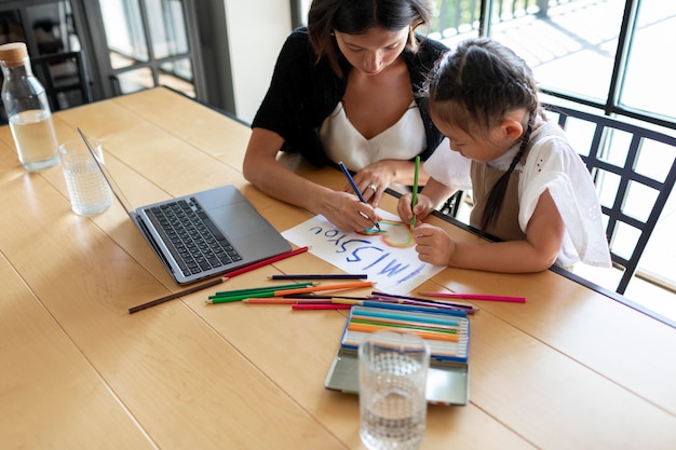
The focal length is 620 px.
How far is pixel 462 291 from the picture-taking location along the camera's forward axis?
1.12 metres

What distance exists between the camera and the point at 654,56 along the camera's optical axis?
2.02 m

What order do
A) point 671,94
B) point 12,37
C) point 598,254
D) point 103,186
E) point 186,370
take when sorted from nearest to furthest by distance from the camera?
point 186,370 < point 598,254 < point 103,186 < point 671,94 < point 12,37

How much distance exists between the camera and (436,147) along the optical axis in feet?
5.25

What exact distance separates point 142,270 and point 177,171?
0.45 m

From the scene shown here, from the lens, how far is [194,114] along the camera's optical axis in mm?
1970

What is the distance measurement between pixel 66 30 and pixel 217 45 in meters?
0.69

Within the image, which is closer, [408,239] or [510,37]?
[408,239]

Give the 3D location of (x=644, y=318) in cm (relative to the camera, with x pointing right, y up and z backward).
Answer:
(51, -16, -104)

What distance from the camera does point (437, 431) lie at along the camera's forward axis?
0.84 metres

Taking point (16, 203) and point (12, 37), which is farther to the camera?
point (12, 37)

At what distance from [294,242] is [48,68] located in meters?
1.43

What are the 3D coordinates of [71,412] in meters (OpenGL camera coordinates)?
(-0.39, -0.28, -0.92)

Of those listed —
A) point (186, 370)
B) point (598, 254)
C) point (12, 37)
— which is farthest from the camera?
point (12, 37)

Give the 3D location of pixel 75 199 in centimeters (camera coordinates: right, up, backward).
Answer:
(-61, 6, -145)

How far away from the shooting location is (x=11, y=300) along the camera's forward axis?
1173mm

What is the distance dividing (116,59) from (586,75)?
1988mm

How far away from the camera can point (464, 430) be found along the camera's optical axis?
0.84m

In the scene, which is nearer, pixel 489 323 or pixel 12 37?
pixel 489 323

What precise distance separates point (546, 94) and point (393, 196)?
88 centimetres

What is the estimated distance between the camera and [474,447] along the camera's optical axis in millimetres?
816

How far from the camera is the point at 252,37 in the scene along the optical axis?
2.97 m

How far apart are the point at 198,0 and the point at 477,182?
2043 millimetres
